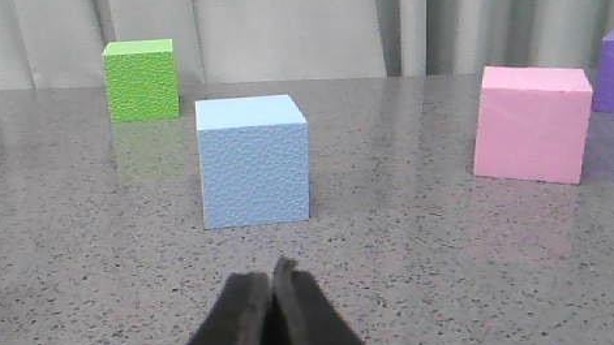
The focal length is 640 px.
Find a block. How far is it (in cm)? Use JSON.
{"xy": [250, 137], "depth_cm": 34.7}
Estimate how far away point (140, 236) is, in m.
0.36
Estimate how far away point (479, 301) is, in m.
0.28
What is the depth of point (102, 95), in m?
0.66
